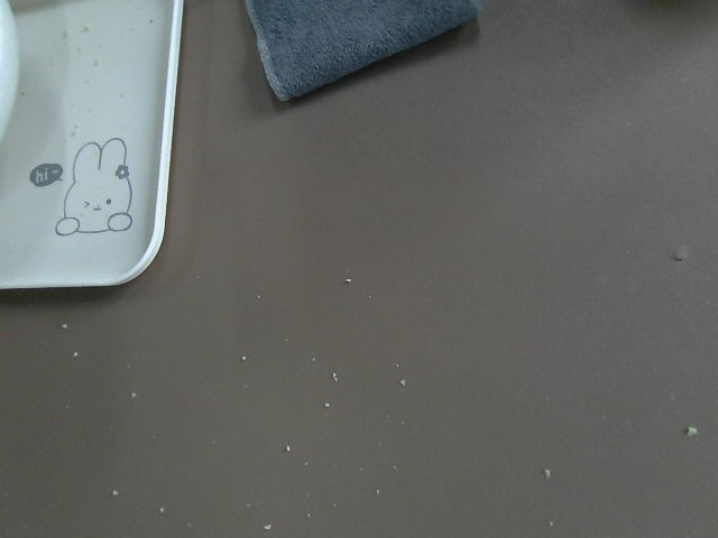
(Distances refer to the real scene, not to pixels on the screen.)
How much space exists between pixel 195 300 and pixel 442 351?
0.146m

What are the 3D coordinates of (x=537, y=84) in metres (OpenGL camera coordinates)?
(0.091, 0.094, -0.267)

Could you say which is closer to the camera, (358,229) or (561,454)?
(561,454)

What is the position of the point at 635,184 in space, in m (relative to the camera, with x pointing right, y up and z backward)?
(0.130, 0.039, -0.245)

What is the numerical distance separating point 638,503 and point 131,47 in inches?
15.48

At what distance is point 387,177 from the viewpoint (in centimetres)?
28.2

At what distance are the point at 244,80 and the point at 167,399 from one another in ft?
0.646

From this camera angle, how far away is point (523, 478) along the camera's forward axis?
23.7cm

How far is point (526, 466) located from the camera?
0.779ft

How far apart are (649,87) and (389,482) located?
23.0 cm

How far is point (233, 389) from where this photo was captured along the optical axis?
0.287m

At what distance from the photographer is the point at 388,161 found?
28.3 centimetres

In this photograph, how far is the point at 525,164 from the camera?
0.859ft

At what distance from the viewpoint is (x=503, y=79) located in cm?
27.3

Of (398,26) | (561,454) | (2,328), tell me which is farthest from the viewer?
(2,328)

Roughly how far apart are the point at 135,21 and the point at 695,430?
1.323 ft

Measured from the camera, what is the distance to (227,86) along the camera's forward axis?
32.3 centimetres

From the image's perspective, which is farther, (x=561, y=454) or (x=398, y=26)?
(x=398, y=26)

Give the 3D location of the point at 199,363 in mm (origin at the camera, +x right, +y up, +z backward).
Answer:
(-92, -55, -296)

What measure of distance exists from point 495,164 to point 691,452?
15.7 cm

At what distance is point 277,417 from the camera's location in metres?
0.276

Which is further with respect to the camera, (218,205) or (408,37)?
(218,205)

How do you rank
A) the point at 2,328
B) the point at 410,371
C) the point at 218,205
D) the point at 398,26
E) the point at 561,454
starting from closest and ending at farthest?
the point at 561,454 → the point at 410,371 → the point at 398,26 → the point at 218,205 → the point at 2,328
